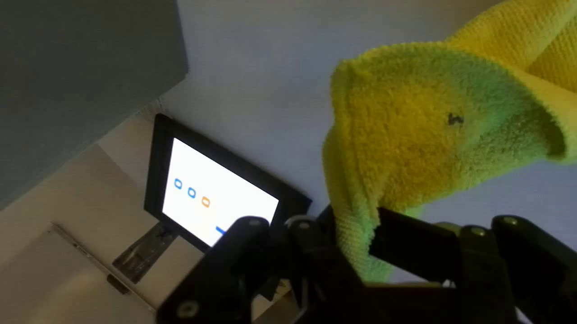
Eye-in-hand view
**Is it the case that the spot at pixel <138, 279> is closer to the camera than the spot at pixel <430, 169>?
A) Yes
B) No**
B

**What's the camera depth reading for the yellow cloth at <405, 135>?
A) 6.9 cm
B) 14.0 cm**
B

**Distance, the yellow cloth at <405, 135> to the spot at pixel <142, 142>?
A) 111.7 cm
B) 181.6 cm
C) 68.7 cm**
C

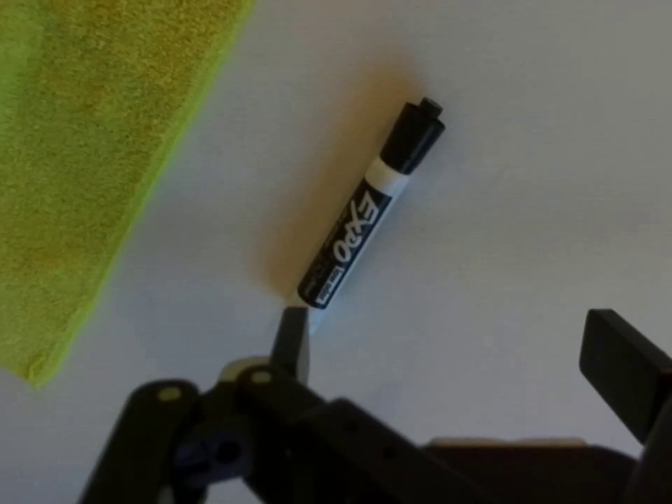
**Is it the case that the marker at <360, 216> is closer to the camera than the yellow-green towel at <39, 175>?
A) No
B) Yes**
B

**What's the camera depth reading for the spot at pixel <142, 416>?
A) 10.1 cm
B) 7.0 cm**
A

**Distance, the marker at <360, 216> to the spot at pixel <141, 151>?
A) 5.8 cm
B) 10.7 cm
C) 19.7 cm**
B

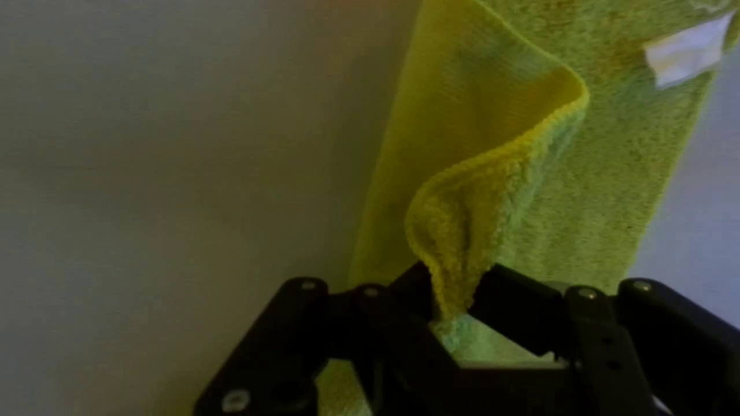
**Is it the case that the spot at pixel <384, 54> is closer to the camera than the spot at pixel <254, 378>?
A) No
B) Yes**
A

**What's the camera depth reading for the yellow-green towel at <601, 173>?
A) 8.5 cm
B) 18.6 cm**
B

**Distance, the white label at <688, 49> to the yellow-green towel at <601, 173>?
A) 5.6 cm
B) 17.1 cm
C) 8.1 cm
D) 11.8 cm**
A

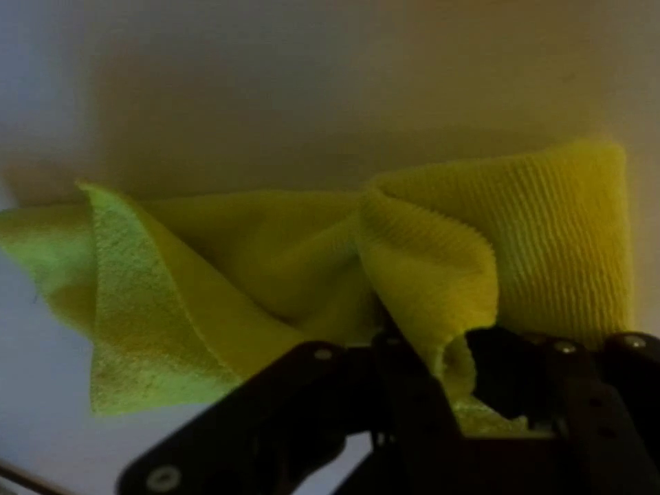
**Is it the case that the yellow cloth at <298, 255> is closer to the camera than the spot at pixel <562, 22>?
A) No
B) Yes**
A

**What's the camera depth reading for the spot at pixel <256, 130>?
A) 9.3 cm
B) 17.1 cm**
B

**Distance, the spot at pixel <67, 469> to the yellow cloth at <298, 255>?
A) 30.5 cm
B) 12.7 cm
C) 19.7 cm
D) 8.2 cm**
A

